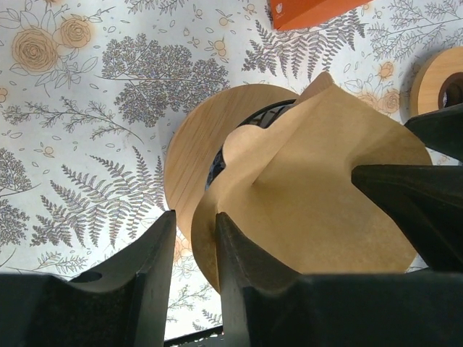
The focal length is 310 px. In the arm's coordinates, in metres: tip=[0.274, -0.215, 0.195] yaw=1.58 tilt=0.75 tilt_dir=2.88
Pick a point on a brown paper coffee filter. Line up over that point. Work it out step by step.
Brown paper coffee filter: pixel (283, 189)
Spot straight below the gripper: (195, 215)
Offset right in the image ≈ 0.056 m
Offset up in the image ≈ 0.007 m
Image right, in the arm's axes = (cos(yaw), sin(yaw)) = (cos(1.58), sin(1.58)) = (-0.009, 1.000)
Image up, in the arm's axes = (-sin(yaw), cos(yaw)) = (-1.000, -0.009)
Move = offset right × image right + offset up × image up = 0.056 × (-0.009, 1.000) + 0.007 × (-1.000, -0.009) = (-0.008, 0.056) m
New position = tip + move = (0.274, -0.215) + (-0.008, 0.056) = (0.266, -0.159) m
Distance to move = √((-0.008)² + 0.056²) = 0.057 m
Lined up already (within 0.02 m)? 0.057 ≥ 0.02, so no
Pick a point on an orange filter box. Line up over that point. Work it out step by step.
Orange filter box: pixel (295, 16)
Spot straight below the gripper: (195, 215)
Offset right in the image ≈ 0.131 m
Offset up in the image ≈ 0.148 m
Image right, in the arm's axes = (cos(yaw), sin(yaw)) = (cos(1.58), sin(1.58)) = (-0.009, 1.000)
Image up, in the arm's axes = (-sin(yaw), cos(yaw)) = (-1.000, -0.009)
Move = offset right × image right + offset up × image up = 0.131 × (-0.009, 1.000) + 0.148 × (-1.000, -0.009) = (-0.149, 0.130) m
New position = tip + move = (0.274, -0.215) + (-0.149, 0.130) = (0.125, -0.085) m
Distance to move = √((-0.149)² + 0.130²) = 0.198 m
Lined up already (within 0.02 m)? 0.198 ≥ 0.02, so no
